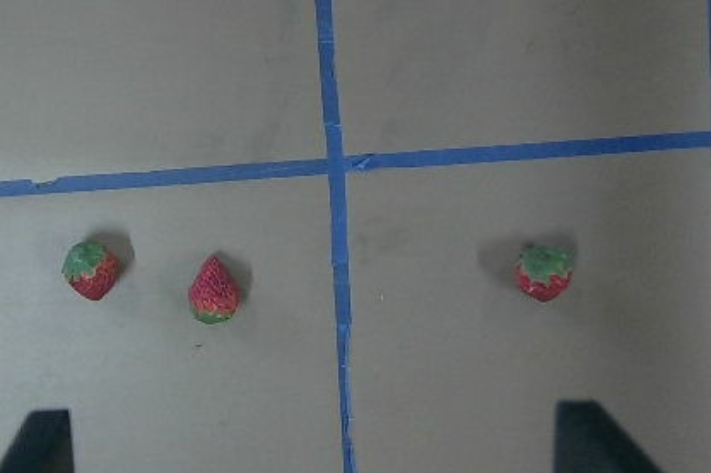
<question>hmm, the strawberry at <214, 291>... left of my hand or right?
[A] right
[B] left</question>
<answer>[B] left</answer>
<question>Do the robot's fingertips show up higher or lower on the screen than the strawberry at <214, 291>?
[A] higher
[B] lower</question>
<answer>[B] lower</answer>
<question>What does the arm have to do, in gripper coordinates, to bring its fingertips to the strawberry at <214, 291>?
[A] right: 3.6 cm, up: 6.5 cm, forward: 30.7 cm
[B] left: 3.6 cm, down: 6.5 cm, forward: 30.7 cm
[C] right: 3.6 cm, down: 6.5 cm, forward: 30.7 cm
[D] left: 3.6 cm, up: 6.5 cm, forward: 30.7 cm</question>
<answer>[B] left: 3.6 cm, down: 6.5 cm, forward: 30.7 cm</answer>
